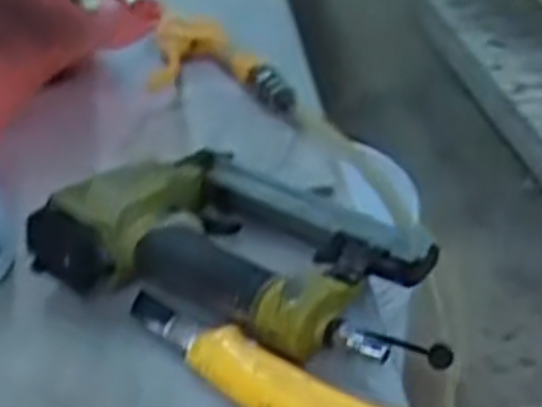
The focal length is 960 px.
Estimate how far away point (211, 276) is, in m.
0.520
